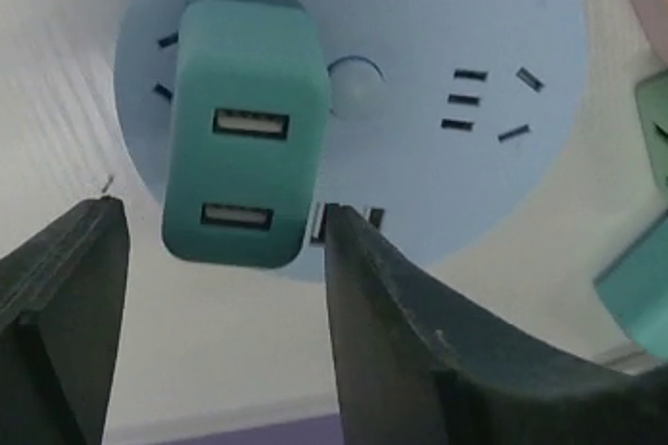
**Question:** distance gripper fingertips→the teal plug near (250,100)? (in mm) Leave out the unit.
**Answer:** 33

